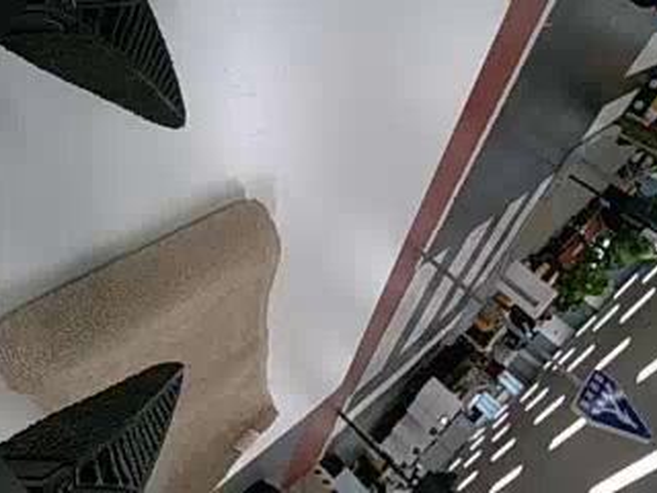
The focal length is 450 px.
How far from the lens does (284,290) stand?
18.75 inches

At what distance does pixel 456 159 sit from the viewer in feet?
9.860

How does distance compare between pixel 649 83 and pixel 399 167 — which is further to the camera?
pixel 649 83

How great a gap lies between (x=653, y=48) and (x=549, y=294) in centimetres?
393.2

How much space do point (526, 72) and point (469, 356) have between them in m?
7.800

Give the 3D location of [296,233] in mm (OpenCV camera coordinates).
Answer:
(-29, -13, 421)

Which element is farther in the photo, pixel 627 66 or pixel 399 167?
pixel 627 66

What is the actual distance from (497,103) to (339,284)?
2.758 meters

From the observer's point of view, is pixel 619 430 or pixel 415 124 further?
pixel 619 430

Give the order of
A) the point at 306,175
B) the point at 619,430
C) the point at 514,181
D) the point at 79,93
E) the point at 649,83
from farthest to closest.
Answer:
the point at 649,83, the point at 514,181, the point at 619,430, the point at 306,175, the point at 79,93

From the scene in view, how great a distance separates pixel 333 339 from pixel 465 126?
241.1cm

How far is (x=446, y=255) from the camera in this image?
4.544 meters

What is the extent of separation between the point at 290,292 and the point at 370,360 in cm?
472.9

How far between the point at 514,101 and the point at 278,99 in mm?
3283

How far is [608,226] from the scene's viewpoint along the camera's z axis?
1235.6 cm

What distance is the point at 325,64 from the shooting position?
30.6 cm

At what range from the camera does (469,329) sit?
894.4 centimetres

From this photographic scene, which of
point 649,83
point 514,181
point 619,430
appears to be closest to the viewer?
point 619,430

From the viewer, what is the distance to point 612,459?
502.9cm

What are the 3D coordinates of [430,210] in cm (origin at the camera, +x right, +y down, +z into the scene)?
(76.7, -27.0, 329.1)

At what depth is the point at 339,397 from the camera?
5.076 meters

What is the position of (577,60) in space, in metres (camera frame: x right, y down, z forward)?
(2.115, -1.579, 3.581)

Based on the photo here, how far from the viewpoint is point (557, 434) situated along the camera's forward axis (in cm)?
765.0
